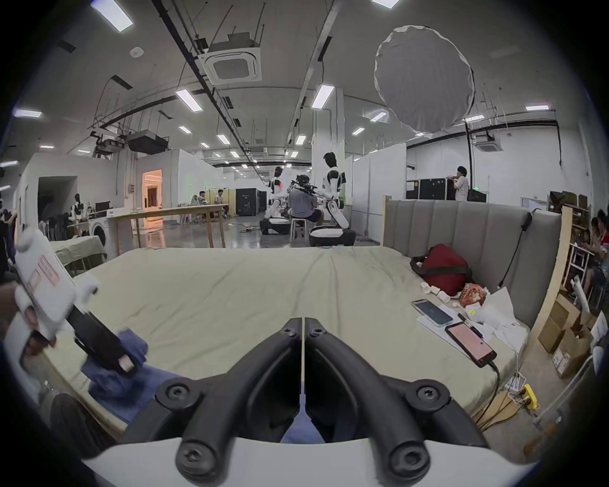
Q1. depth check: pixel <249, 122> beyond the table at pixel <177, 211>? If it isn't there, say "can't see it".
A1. yes

